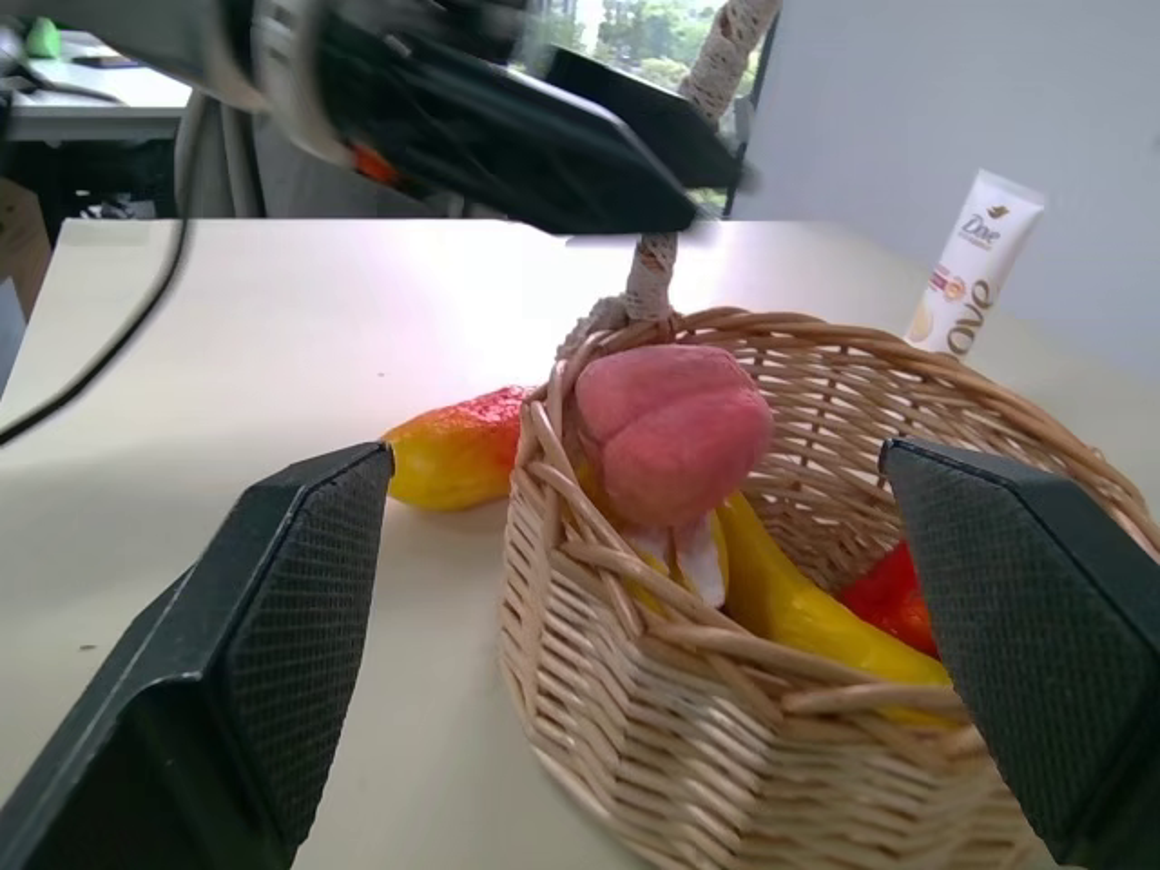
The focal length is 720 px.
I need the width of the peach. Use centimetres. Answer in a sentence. To grasp the peach, the gripper must open about 6.5 centimetres.
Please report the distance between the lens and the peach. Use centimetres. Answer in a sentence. The photo places the peach at a depth of 23.3 centimetres.
